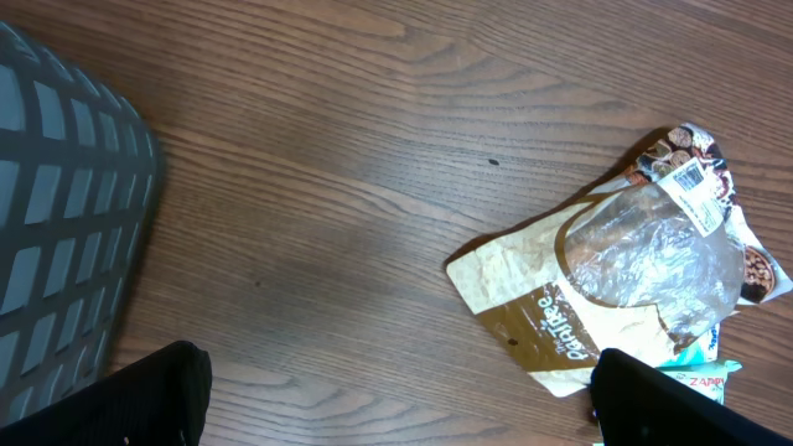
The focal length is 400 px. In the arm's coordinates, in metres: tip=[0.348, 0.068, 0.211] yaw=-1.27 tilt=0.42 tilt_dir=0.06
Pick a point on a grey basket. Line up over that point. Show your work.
Grey basket: at (81, 159)
Going straight down, the gripper lands at: (367, 252)
Offset right in the image ≈ -0.135 m
Offset up in the image ≈ 0.059 m
Image right, in the arm's axes = (cos(yaw), sin(yaw)) = (cos(-1.27), sin(-1.27)) = (0.296, -0.955)
Image up, in the arm's axes = (-sin(yaw), cos(yaw)) = (0.955, 0.296)
Move = offset right × image right + offset up × image up = -0.135 × (0.296, -0.955) + 0.059 × (0.955, 0.296) = (0.016, 0.146) m
Target = tip + move = (0.348, 0.068) + (0.016, 0.146) = (0.364, 0.214) m
Distance to move = √(0.016² + 0.146²) = 0.147 m
Already lined up (within 0.02 m)? 0.147 ≥ 0.02, so no
